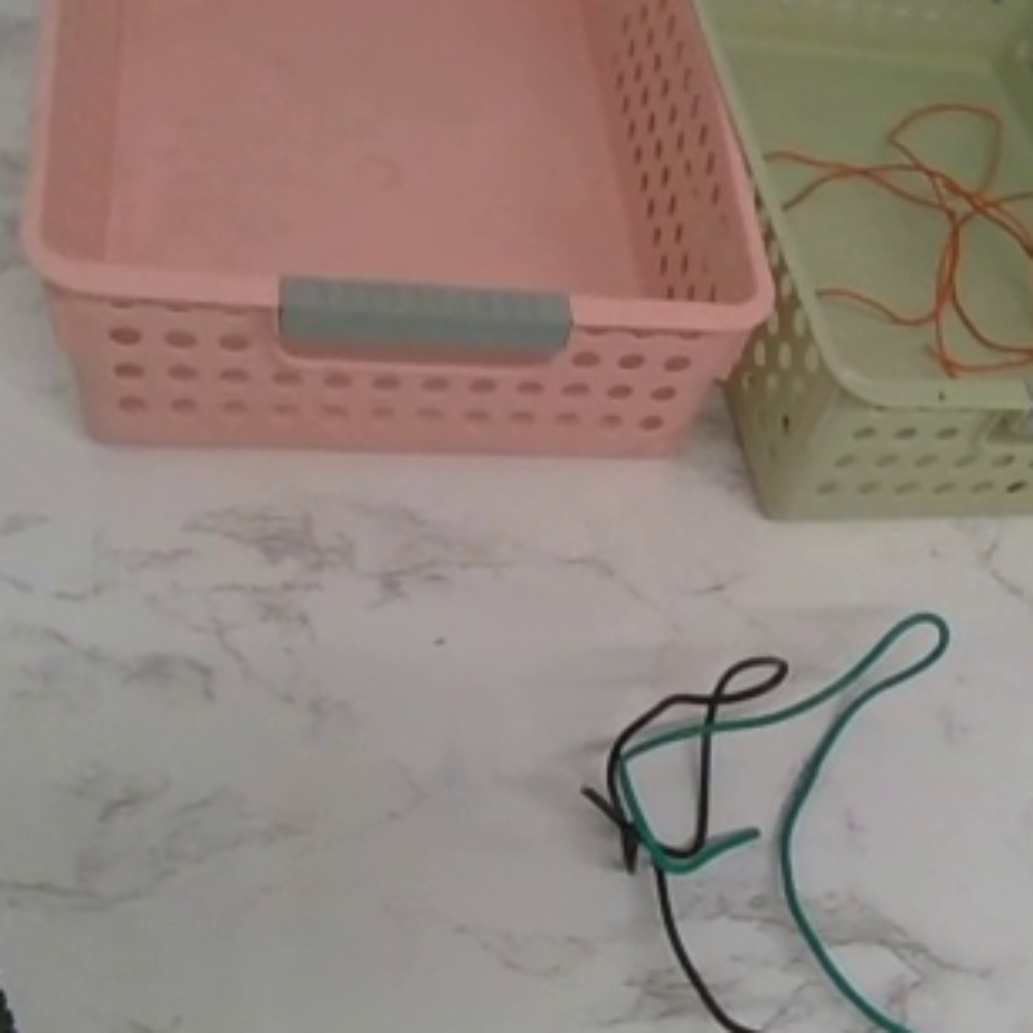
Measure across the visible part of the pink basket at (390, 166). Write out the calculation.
Actual size ~ 21.2 cm
Edge pixels: (35, 135), (732, 135)
Size in the image = 732 - 35 = 697 px
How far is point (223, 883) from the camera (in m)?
0.345
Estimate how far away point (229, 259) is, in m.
0.454
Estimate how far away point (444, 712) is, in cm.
38.6
